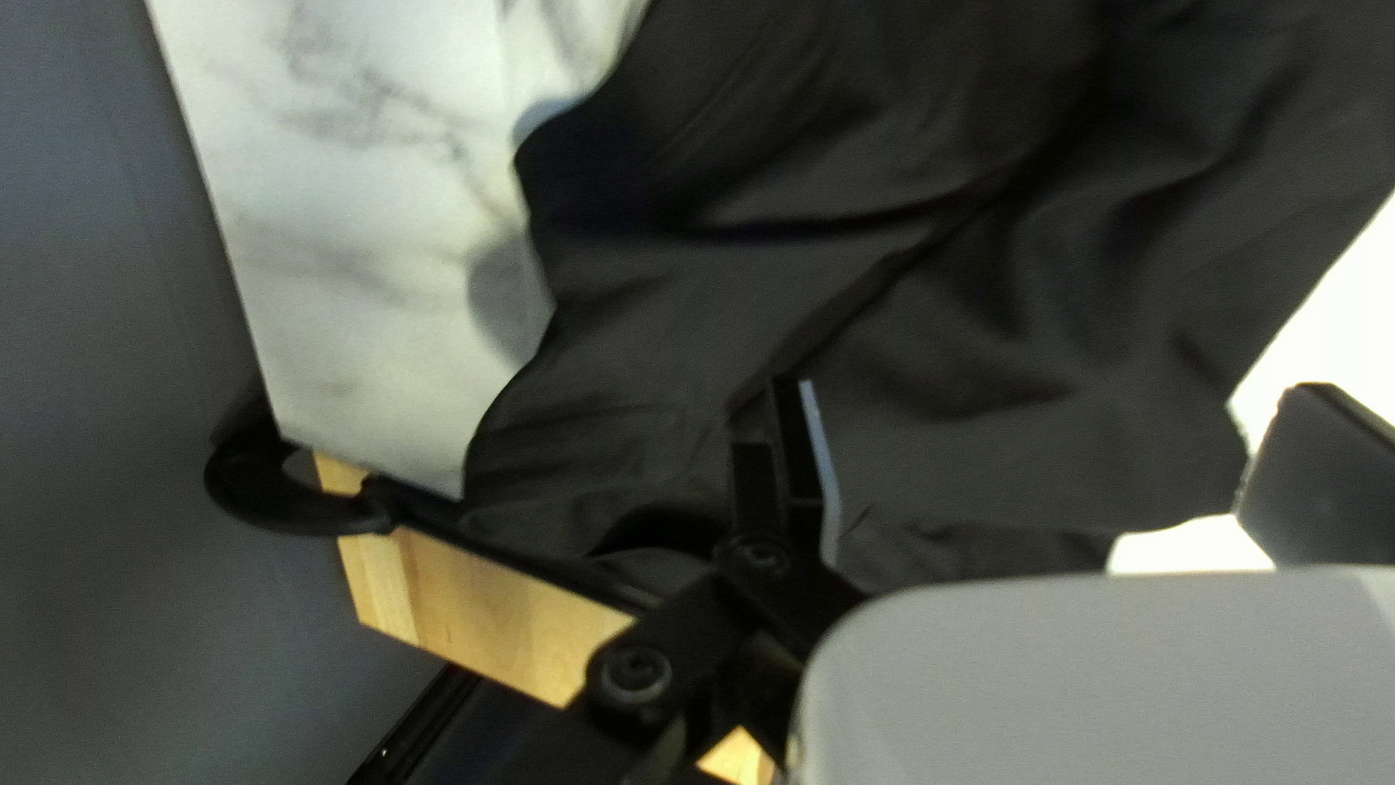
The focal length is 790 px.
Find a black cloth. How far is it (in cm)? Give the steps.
Position in the image: (995, 208)
Opposite edges: (556, 295), (1304, 295)
Apparent span = 1304 - 556 = 748 px
Actual span ≈ 20.3 cm
Distance from the camera = focal length * actual span / apparent span = 790 * 20.3 / 748 = 21.4 cm
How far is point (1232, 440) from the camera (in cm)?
21.8
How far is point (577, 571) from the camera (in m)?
0.38
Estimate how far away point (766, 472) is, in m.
0.12
